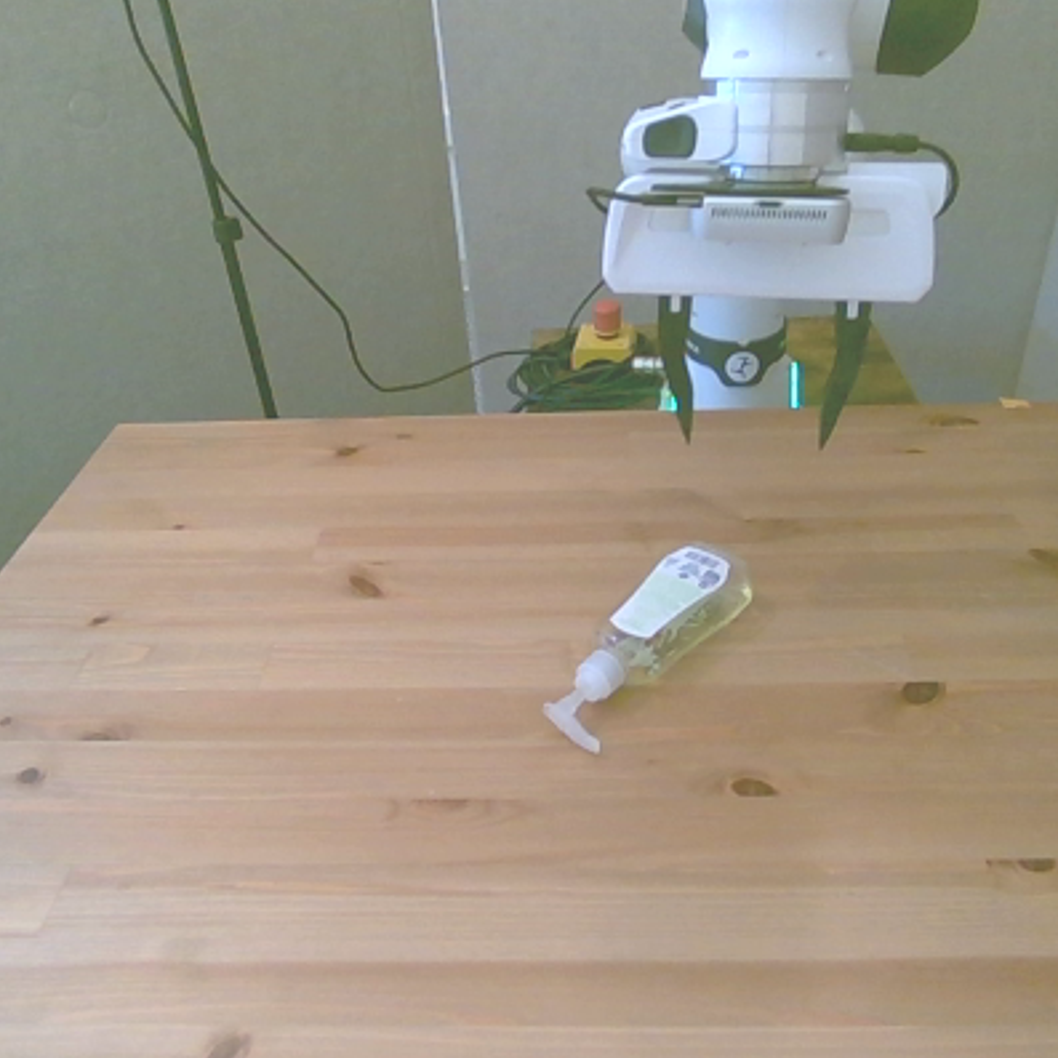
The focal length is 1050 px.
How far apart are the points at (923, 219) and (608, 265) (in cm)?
18.4
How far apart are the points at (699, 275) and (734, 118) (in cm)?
9.5
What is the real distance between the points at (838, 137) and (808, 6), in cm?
7.1
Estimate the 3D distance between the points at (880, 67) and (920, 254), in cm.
13.9
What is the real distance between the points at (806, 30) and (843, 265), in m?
0.13
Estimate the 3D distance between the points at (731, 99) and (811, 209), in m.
0.08
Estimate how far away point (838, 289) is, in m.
0.62
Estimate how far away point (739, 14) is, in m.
0.56
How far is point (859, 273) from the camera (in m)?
0.62
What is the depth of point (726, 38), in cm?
57.6
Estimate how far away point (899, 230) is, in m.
0.61
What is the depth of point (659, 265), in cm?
63.7
